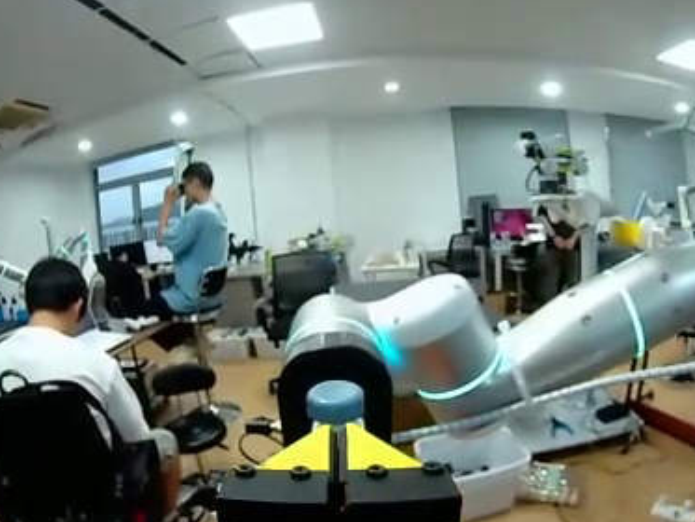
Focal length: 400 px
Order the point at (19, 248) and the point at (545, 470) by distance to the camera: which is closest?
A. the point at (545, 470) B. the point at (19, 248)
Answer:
A
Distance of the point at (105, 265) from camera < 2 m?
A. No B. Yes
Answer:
A
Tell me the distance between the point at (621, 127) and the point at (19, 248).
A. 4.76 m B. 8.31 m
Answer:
B
